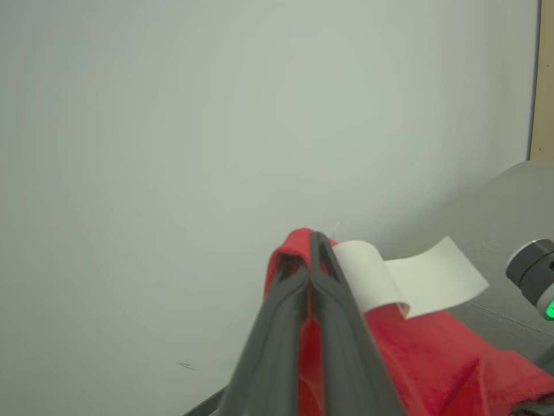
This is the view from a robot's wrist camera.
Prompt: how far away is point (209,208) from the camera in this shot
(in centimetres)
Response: It's roughly 46.1cm from the lens.

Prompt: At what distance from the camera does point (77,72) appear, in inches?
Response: Point (77,72) sits about 13.7in away.

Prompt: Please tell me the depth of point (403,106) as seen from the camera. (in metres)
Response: It's 0.640m away.

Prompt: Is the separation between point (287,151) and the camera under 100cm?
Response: yes

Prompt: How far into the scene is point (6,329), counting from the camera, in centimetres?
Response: Somewhere near 35.5cm.

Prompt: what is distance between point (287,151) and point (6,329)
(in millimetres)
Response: Estimated: 458mm.

